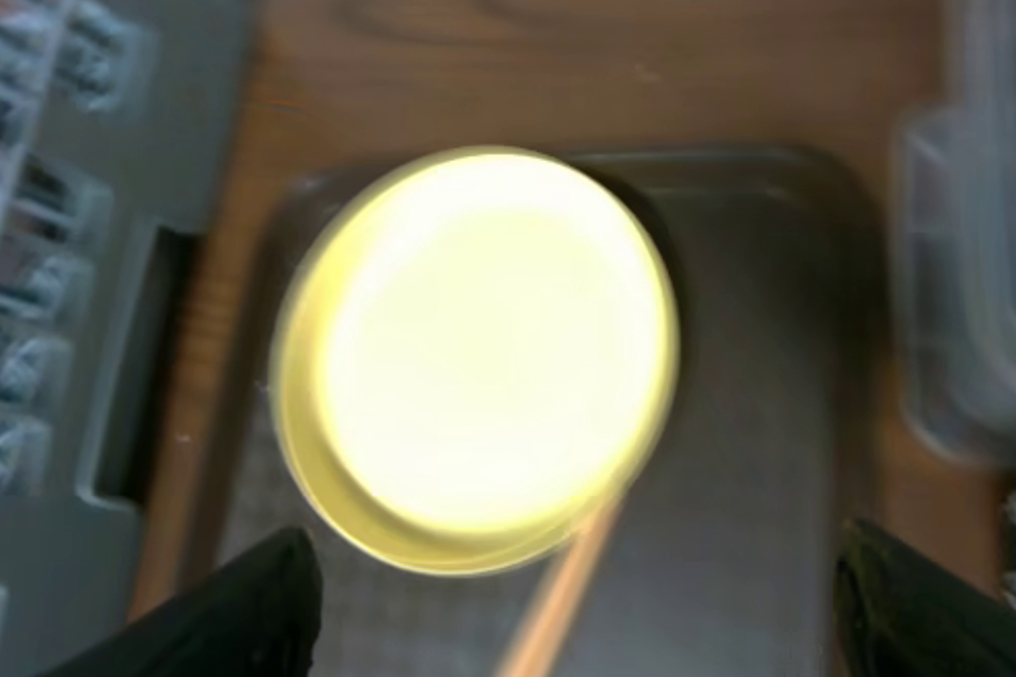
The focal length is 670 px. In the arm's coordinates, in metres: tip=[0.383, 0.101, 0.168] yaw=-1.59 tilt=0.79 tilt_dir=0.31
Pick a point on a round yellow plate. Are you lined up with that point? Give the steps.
Round yellow plate: pixel (476, 350)
Where the gripper would land if lowered vertically: (707, 565)
Offset right in the picture ≈ -0.097 m
Offset up in the picture ≈ 0.090 m
Picture right, in the arm's axes = (cos(yaw), sin(yaw)) = (cos(-1.59), sin(-1.59)) = (-0.019, -1.000)
Picture up, in the arm's axes = (-sin(yaw), cos(yaw)) = (1.000, -0.019)
Move = offset right × picture right + offset up × picture up = -0.097 × (-0.019, -1.000) + 0.090 × (1.000, -0.019) = (0.092, 0.095) m
Target = tip + move = (0.383, 0.101) + (0.092, 0.095) = (0.475, 0.196) m
Length of the move = √(0.092² + 0.095²) = 0.132 m
Lined up (within 0.02 m)? 0.132 ≥ 0.02, so no
